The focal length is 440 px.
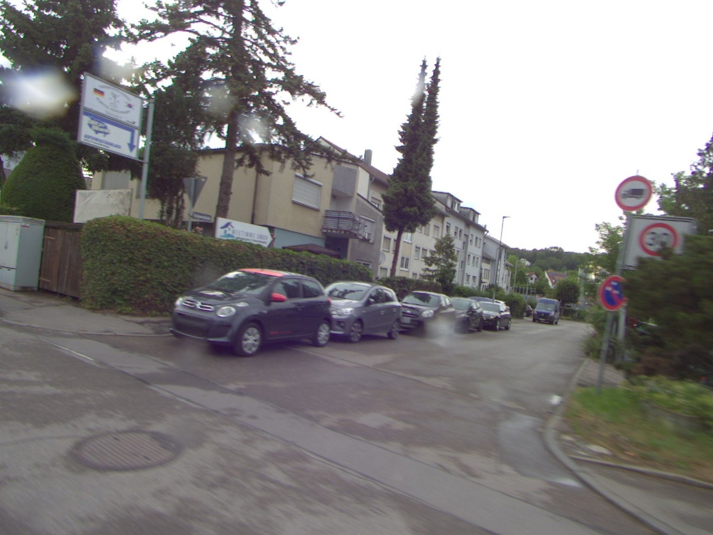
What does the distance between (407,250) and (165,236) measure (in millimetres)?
35051

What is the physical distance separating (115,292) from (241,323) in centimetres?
388

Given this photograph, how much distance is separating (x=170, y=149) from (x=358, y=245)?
646 inches

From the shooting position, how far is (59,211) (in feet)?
40.6

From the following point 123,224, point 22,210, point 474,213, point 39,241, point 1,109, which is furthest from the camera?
point 474,213

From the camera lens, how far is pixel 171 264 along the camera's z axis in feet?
31.1

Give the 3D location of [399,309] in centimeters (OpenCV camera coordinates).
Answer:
(126, 119, 1301)

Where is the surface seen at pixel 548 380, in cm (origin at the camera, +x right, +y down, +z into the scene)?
(409, 233, 943)

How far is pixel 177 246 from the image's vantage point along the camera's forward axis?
954 cm

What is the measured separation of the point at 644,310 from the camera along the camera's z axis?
636 cm

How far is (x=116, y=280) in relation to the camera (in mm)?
9081

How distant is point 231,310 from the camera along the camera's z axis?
7192mm

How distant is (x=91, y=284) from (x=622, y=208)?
1038 centimetres

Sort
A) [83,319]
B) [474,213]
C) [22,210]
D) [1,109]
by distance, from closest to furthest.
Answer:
[83,319] → [22,210] → [1,109] → [474,213]

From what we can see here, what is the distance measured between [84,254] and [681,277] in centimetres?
1088

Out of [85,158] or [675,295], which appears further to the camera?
[85,158]

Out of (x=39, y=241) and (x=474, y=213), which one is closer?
(x=39, y=241)

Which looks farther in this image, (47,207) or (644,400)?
(47,207)

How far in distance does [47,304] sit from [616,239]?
26.8 m

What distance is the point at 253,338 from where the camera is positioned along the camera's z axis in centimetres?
741

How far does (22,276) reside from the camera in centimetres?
1024

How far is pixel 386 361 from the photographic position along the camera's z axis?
867cm

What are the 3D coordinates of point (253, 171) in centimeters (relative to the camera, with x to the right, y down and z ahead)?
(-466, -417, 1993)
